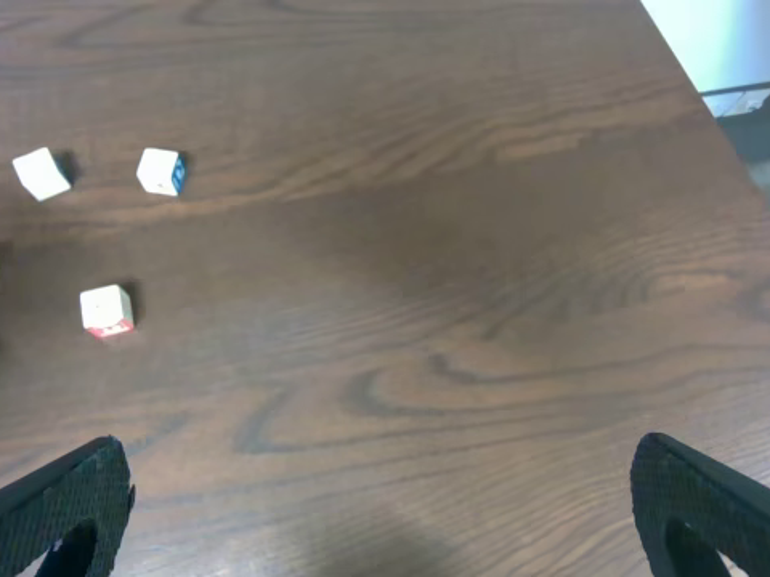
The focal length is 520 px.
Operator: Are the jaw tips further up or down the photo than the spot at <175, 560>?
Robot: up
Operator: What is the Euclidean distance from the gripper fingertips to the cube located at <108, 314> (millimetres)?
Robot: 384
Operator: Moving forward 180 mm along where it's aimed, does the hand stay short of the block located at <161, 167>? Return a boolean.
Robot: true
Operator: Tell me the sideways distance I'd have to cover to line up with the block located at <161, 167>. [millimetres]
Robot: left 194
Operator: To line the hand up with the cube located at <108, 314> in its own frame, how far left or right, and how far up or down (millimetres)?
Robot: left 213, down 123
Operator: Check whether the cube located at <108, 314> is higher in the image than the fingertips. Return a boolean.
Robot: true
